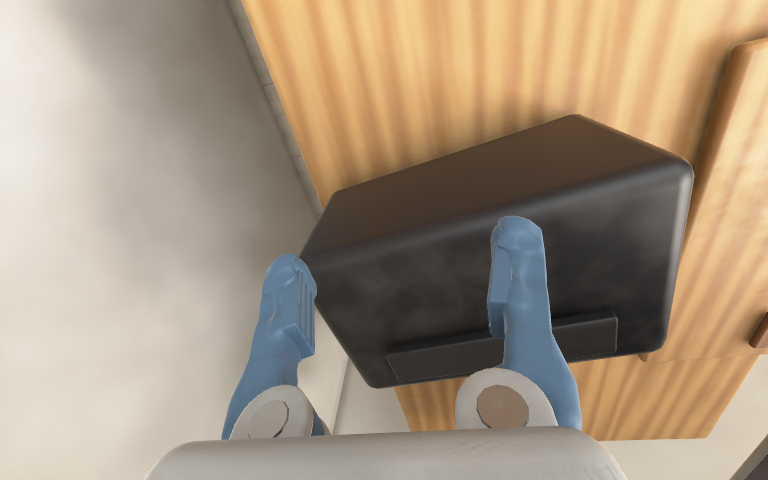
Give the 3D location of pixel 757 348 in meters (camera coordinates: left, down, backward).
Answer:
(-0.646, 0.188, -0.518)

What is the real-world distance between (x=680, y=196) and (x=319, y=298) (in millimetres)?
306

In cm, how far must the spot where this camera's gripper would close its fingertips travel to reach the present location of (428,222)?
14.5

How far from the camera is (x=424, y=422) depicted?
2.582 feet

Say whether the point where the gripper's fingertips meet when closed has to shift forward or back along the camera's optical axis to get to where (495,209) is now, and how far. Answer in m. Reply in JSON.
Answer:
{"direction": "forward", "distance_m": 0.121}

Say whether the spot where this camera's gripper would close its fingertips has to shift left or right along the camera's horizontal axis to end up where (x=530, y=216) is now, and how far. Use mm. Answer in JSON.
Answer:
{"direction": "right", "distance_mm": 110}

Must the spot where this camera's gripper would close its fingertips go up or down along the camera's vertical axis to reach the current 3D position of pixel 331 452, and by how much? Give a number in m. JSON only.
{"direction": "down", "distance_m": 0.025}

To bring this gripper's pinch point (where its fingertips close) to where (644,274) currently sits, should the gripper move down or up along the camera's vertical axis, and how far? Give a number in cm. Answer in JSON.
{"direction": "down", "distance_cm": 2.2}

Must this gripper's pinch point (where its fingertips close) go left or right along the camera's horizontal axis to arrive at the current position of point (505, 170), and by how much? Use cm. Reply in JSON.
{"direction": "right", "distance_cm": 11.2}

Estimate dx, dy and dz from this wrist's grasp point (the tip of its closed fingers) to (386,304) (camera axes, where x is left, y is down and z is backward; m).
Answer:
(0.003, 0.057, -0.176)

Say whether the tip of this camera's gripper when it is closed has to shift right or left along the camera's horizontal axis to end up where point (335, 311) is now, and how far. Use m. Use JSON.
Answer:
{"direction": "left", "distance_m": 0.055}

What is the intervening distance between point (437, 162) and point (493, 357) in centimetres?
23.2

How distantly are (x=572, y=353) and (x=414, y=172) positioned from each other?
0.842ft

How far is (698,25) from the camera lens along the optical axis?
30.9 cm

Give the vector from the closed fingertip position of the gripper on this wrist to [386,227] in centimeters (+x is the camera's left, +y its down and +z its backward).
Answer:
(0.3, -1.9, -15.8)

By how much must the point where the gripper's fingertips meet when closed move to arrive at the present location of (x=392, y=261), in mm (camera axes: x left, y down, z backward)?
(-2, 12, -146)

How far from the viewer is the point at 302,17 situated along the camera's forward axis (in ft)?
1.091

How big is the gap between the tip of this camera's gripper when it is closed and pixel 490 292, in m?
0.047

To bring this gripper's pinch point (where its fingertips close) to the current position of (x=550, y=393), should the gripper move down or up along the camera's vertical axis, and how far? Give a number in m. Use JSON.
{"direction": "down", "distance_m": 0.024}

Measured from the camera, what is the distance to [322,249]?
0.955ft
